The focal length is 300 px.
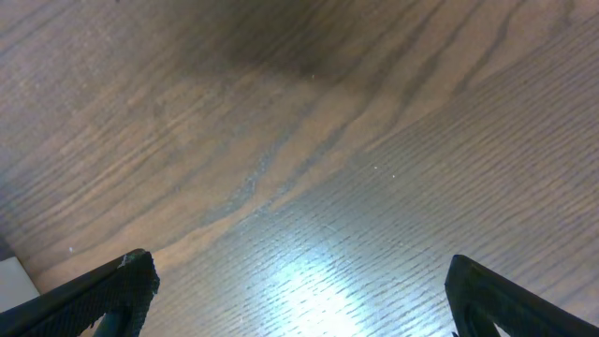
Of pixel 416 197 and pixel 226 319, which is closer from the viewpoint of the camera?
pixel 416 197

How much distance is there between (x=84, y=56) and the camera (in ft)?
0.684

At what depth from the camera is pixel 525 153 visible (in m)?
0.192

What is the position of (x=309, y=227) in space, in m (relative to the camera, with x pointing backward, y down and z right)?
(-0.210, 0.042, 0.009)

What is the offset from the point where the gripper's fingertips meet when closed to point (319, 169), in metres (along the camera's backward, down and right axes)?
(-0.110, -0.033, 0.016)

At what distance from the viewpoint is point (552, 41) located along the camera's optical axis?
0.183 m

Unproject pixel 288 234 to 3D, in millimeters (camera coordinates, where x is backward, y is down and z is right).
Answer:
(-212, 47, -6)

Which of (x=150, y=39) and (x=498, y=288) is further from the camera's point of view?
(x=150, y=39)

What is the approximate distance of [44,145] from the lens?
21.9 centimetres

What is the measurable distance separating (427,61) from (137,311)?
0.197 m

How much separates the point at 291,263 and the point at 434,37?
176mm

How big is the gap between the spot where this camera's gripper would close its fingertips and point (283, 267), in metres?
0.126

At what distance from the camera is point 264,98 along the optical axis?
0.202 meters

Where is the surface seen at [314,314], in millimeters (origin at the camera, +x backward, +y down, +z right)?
(-217, 105, 13)

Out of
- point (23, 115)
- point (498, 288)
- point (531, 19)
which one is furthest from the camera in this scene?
point (23, 115)

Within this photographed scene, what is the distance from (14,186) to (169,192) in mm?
121

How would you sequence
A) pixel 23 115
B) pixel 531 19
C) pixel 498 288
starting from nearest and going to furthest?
pixel 498 288
pixel 531 19
pixel 23 115

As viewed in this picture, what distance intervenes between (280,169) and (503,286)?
151mm

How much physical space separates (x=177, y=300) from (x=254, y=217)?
88 mm

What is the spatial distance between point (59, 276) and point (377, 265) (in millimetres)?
240

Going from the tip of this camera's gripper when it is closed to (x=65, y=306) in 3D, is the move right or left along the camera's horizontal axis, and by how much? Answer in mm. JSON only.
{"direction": "left", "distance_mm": 50}

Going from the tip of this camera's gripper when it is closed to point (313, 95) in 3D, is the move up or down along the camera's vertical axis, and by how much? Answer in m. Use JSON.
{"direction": "up", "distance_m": 0.082}

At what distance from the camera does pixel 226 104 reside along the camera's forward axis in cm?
20.4

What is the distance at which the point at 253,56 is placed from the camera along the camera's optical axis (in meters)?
0.199

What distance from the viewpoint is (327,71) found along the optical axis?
0.196 metres

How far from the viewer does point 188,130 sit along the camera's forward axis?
0.685 feet

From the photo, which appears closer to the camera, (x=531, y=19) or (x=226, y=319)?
(x=531, y=19)
